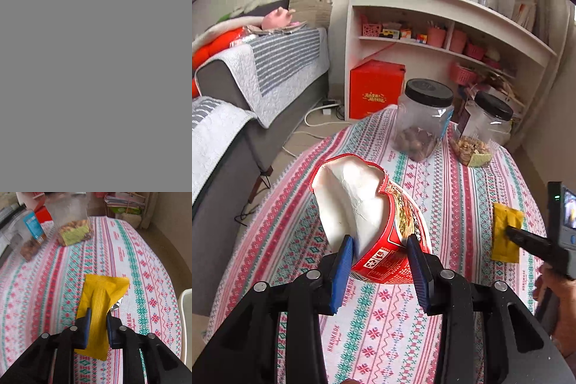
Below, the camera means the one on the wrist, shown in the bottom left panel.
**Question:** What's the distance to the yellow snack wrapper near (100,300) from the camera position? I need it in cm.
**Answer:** 12.4 cm

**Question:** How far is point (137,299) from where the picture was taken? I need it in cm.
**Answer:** 14.5 cm

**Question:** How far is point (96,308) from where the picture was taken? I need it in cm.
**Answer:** 11.8 cm

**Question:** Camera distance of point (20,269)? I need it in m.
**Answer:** 0.203 m

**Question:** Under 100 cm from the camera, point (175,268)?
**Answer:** Yes

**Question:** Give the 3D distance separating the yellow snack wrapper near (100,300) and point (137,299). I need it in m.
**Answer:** 0.066 m

